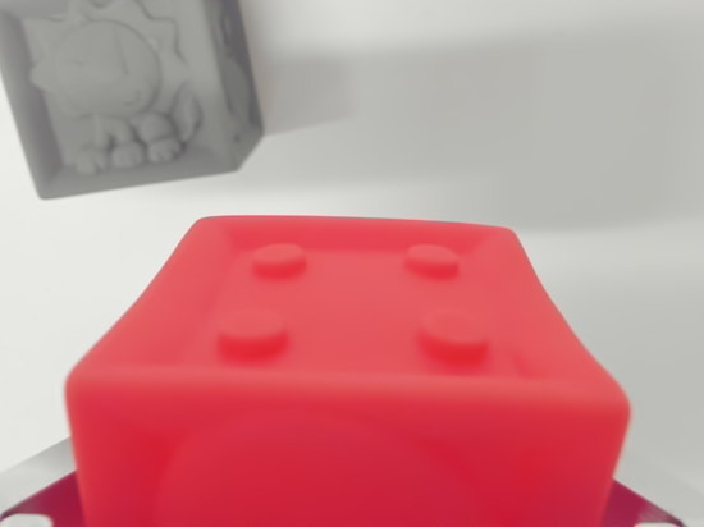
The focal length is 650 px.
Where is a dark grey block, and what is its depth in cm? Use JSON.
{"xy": [126, 72], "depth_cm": 16.6}
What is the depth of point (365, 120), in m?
0.22
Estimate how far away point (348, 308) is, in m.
0.08
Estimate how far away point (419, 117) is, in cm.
21.8
